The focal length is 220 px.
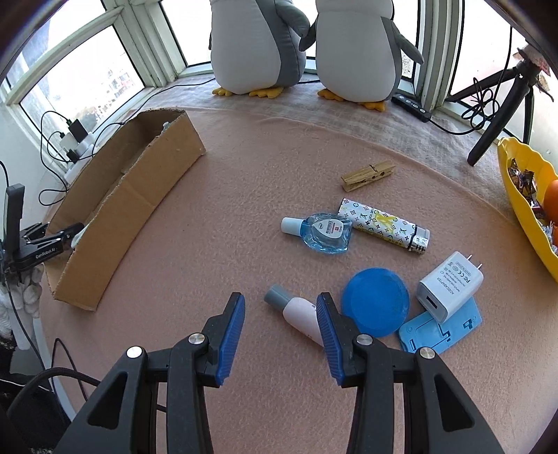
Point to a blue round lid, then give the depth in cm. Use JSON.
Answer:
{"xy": [375, 302], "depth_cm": 13.3}

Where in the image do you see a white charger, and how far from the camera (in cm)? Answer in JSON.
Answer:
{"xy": [450, 286], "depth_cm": 11.3}

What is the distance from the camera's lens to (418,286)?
0.434ft

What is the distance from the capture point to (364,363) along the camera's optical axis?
0.07m

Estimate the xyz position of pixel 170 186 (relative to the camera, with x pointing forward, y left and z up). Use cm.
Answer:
(22.3, 12.9, 6.6)

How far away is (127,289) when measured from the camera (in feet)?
0.60

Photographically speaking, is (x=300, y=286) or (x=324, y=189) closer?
(x=300, y=286)

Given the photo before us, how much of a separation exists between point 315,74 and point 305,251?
364 mm

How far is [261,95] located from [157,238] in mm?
274

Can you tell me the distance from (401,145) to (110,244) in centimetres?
34.8

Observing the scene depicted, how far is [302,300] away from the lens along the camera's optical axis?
5.54 inches

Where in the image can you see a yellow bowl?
(520, 210)

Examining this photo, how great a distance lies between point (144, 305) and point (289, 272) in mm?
143

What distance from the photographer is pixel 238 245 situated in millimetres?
184

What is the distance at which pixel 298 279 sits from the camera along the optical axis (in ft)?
0.54

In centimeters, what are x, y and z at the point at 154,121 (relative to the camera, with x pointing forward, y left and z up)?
(24.9, 19.2, 18.6)

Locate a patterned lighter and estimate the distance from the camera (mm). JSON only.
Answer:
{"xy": [384, 225], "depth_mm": 158}

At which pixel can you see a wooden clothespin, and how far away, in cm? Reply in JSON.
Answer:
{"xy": [368, 175], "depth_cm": 17.9}

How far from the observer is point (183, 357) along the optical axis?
0.06 metres

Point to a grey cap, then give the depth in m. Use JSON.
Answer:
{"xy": [278, 297], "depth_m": 0.145}

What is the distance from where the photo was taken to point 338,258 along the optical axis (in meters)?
0.16

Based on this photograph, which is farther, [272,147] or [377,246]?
[272,147]
